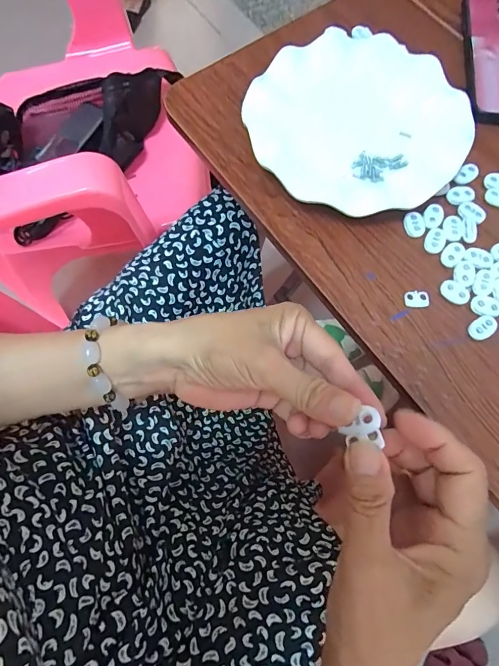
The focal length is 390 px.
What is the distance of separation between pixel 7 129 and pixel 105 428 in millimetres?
553

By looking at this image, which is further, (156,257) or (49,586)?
(156,257)

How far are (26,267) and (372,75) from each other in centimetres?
52.9

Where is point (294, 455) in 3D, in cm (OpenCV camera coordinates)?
(9.1, 24.7, 79.6)

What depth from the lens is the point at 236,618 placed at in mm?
335

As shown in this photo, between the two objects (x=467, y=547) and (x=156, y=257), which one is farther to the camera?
(x=156, y=257)

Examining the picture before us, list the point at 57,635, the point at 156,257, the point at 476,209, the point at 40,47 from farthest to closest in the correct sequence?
the point at 40,47, the point at 156,257, the point at 476,209, the point at 57,635

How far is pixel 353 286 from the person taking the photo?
1.046 feet

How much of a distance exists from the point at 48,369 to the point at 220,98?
0.290 meters

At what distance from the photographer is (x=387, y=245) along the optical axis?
32.9 cm

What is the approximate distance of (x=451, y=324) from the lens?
1.013 feet

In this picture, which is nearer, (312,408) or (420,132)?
(312,408)

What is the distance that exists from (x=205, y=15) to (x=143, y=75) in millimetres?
949

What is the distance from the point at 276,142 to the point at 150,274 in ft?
0.639

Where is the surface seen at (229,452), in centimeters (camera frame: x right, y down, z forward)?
(-2.5, 14.9, 49.3)

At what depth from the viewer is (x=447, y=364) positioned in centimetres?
30.2

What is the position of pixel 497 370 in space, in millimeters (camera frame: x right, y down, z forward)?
(187, 28, 297)

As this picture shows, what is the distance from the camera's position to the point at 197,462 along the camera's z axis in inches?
18.19

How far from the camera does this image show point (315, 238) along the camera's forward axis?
1.090ft

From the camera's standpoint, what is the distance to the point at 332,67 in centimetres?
36.8

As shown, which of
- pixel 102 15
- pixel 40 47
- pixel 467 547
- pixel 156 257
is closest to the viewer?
pixel 467 547

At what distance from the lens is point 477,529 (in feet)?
0.612

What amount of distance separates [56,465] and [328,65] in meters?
0.433
